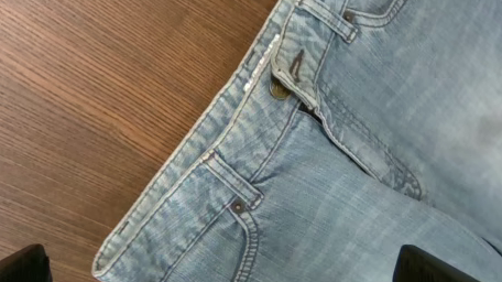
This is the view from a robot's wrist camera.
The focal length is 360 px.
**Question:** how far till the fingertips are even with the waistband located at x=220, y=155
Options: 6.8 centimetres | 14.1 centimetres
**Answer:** 14.1 centimetres

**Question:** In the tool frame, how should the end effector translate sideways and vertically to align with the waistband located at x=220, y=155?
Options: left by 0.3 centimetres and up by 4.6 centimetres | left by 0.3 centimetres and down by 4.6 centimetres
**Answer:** left by 0.3 centimetres and down by 4.6 centimetres

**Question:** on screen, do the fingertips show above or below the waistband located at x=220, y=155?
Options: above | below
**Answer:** below

